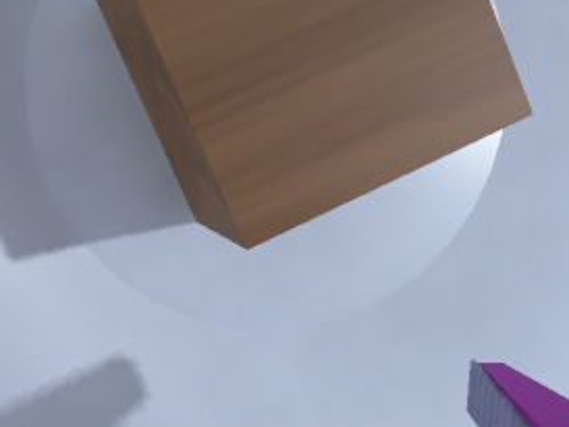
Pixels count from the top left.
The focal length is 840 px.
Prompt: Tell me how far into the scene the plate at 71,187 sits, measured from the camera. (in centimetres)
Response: approximately 19.5 cm

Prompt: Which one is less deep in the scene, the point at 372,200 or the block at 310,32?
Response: the block at 310,32

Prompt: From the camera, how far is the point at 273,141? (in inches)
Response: approximately 5.8 in

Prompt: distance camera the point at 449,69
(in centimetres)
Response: approximately 15.4 cm

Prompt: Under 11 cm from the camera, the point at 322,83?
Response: no

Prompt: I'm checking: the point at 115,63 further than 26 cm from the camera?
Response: no

